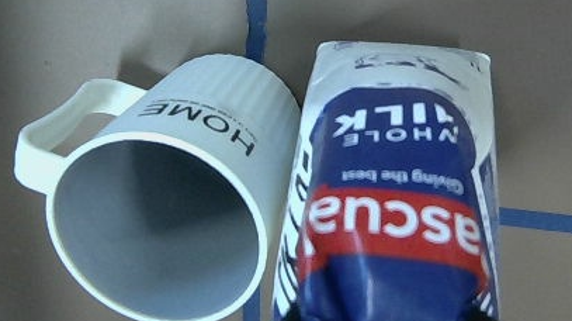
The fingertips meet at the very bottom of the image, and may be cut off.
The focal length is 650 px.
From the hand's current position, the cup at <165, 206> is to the left.
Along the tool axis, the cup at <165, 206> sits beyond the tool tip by 5 inches.
